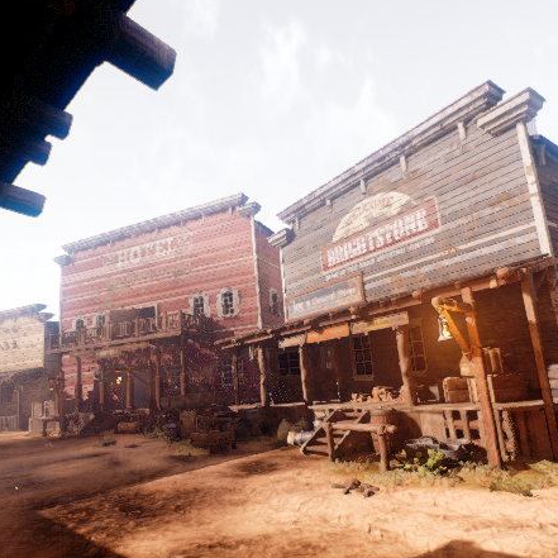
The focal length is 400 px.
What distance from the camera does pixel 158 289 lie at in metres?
25.9

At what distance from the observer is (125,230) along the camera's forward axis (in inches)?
1089

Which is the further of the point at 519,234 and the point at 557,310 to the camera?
the point at 519,234

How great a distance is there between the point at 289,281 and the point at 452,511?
12.5 metres

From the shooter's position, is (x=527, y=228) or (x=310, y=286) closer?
(x=527, y=228)

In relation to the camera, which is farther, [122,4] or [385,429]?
[385,429]

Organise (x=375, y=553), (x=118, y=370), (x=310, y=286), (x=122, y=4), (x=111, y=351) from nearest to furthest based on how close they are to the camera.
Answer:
(x=122, y=4) < (x=375, y=553) < (x=310, y=286) < (x=118, y=370) < (x=111, y=351)

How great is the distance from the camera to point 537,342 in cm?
770

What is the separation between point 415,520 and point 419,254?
8424mm

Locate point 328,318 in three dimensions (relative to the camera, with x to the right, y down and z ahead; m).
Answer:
(1.48, 1.22, 12.08)

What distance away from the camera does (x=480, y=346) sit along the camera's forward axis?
754 centimetres

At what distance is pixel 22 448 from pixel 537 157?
68.6 ft

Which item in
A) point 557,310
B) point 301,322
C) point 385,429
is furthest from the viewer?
point 301,322

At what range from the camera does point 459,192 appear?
446 inches

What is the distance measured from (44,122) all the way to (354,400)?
39.8ft

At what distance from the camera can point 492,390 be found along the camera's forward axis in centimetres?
877

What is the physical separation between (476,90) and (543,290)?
545 centimetres

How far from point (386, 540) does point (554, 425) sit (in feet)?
15.5

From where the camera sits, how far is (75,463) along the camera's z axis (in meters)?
11.5

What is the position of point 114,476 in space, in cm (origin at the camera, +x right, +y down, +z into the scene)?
(-396, 478, 940)

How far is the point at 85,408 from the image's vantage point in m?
25.1

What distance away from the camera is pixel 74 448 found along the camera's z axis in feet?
49.3

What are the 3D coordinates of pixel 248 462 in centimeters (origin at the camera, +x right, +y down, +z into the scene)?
(-76, 459, 975)
